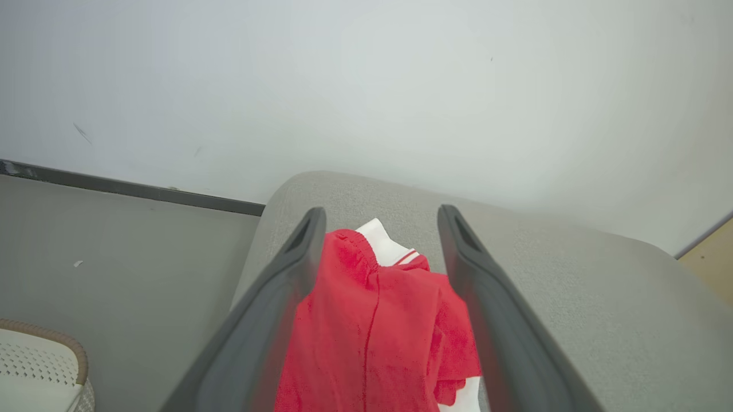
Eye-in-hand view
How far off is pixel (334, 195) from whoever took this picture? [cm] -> 43.8 cm
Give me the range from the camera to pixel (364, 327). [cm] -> 14.9 cm
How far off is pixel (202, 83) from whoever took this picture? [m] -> 0.580 m
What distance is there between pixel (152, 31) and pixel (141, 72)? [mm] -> 91 mm
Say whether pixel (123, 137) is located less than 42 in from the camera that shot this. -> Yes
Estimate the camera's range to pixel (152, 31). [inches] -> 20.2 in
